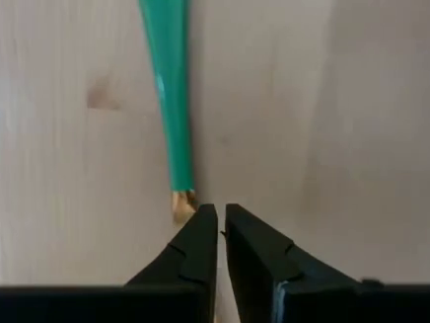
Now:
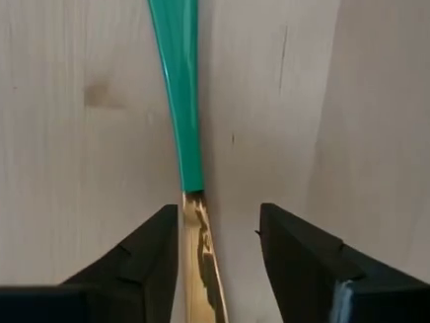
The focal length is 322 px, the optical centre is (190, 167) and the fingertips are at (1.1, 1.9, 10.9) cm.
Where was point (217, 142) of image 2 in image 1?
[207, 143]
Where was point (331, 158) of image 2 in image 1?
[326, 160]
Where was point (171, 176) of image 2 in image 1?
[162, 176]
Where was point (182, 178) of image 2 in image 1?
[173, 178]
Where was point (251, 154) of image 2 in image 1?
[241, 155]
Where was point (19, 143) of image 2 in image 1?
[32, 142]
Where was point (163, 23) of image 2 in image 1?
[159, 33]
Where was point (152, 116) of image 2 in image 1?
[146, 117]
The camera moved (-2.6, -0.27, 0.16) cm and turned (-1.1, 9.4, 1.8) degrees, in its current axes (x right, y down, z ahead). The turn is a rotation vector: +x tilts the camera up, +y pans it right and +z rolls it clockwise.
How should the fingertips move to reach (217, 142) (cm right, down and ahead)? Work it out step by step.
Match in image 1: (207, 143)
Lens distortion: small
Without the rotation = (207, 143) rotated by (1.1, -9.4, -1.8) degrees = (153, 137)
Parallax in x = 153 - 217 = -64 px
Pixels from centre = 153 - 190 = -37 px
Depth = (focal length * move right - pixels from centre * move ahead) / parallax = (322 * (-2.6) - (-37) * 0.16) / (-64) = (-837.2 - (-5.92)) / (-64) = -831.28 / (-64) = 13.0 cm
Right of the camera = (x - centre x) * depth / focal length = (217 - 190) * 13.0 / 322 = 1.1 cm
Down from the camera = (y - centre y) * depth / focal length = (142 - 167) * 13.0 / 322 = -1.0 cm
Offset = (right, down, depth) - fingertips = (1.1, -1.0, 13.0) - (1.1, 1.9, 10.9) = (0.0, -2.9, 2.1) cm
Between the fingers? no
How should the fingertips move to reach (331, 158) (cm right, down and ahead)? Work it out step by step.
Match in image 1: (326, 160)
Lens distortion: small
Without the rotation = (326, 160) rotated by (1.1, -9.4, -1.8) degrees = (267, 151)
Parallax in x = 267 - 331 = -64 px
Pixels from centre = 267 - 190 = 77 px
Depth = (focal length * move right - pixels from centre * move ahead) / parallax = (322 * (-2.6) - 77 * 0.16) / (-64) = (-837.2 - 12.32) / (-64) = -849.52 / (-64) = 13.3 cm
Right of the camera = (x - centre x) * depth / focal length = (331 - 190) * 13.3 / 322 = 5.8 cm
Down from the camera = (y - centre y) * depth / focal length = (158 - 167) * 13.3 / 322 = -0.4 cm
Offset = (right, down, depth) - fingertips = (5.8, -0.4, 13.3) - (1.1, 1.9, 10.9) = (4.7, -2.3, 2.4) cm
Between the fingers? no
